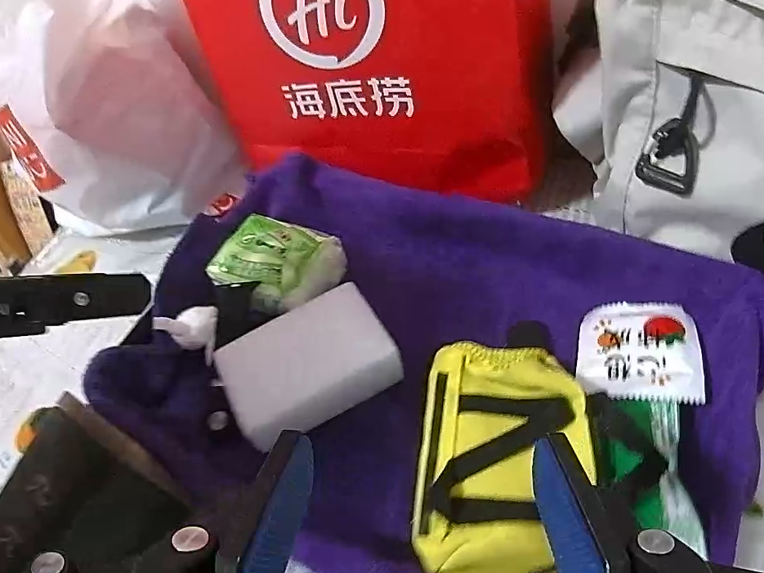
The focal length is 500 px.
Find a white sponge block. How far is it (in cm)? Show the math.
Location: (306, 363)
Opposite edges: (229, 407), (383, 327)
Span in pixels = sqrt((383 - 229)**2 + (407 - 327)**2) = 174 px
True span ~ 8.1 cm
Depth = focal length * true span / span in pixels = 500 * 8.1 / 174 = 23.3 cm
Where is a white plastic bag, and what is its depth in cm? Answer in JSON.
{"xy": [87, 69], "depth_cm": 27.3}
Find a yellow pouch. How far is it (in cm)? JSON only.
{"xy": [493, 462], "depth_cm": 19.7}
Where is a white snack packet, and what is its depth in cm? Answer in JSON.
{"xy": [646, 351], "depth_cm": 23.2}
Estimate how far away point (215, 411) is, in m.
0.257
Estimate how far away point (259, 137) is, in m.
0.354
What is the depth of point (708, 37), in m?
0.190
